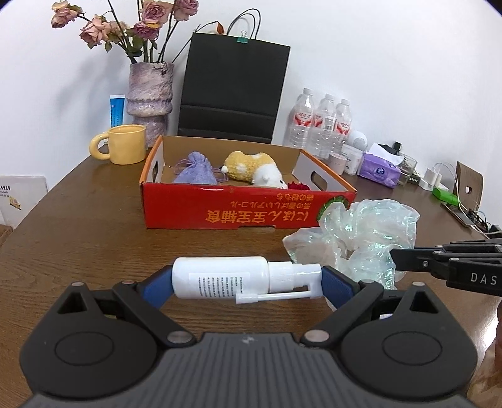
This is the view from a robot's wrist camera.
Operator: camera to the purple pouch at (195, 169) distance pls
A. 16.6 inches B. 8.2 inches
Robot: A.
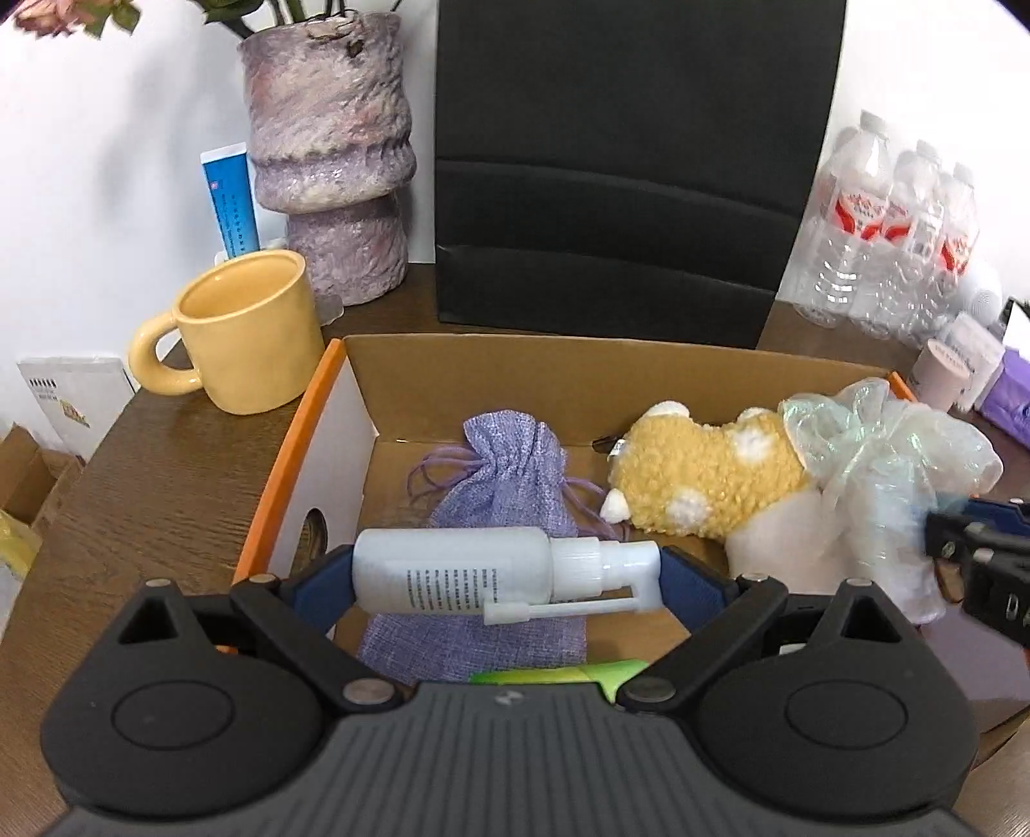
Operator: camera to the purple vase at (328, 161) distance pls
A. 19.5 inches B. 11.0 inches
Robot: B.
